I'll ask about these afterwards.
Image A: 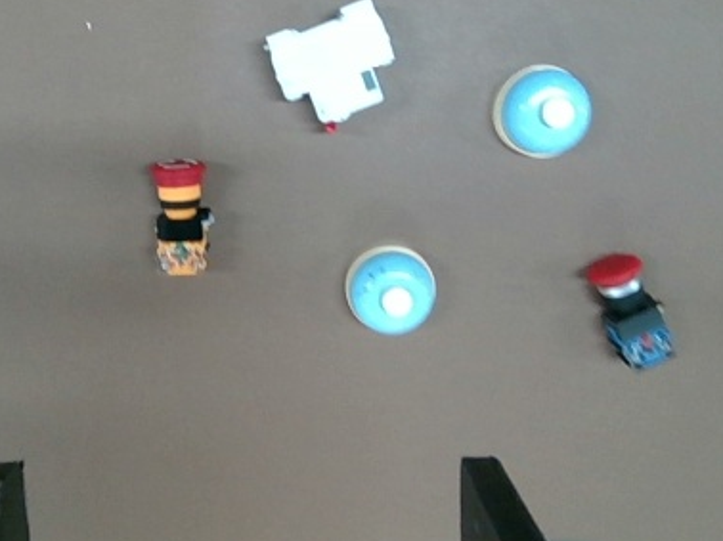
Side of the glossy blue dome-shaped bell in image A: right.
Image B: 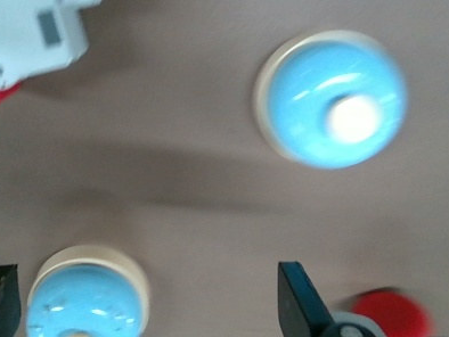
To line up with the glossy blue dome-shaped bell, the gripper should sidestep left.
